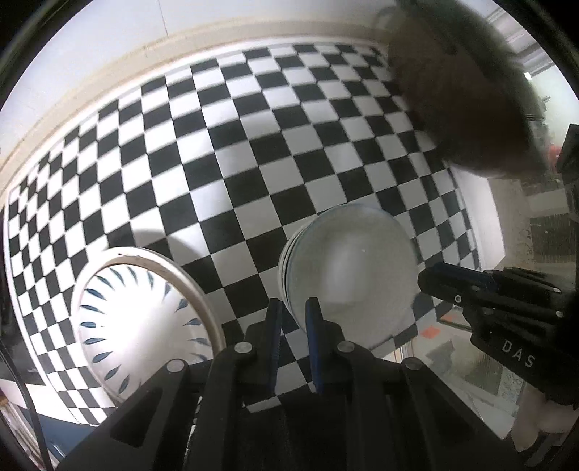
Distance of pixel (181, 229) from the lens? I need it in inches. Number only.
9.3

Which sits further from the lens, pixel (201, 369) or pixel (470, 252)?
pixel (470, 252)

Please report the distance between the lens and pixel (236, 269). I need it in inches. Number only.
9.7

How far into the scene is pixel (229, 214), counting from the camera? I need it in inches. Number only.
9.7

Would you say pixel (258, 67) lies more than 6 in from where the camera is? Yes or no?
Yes.

In this picture, how far from the camera is pixel (303, 120)? I need it in inches. Number only.
10.5

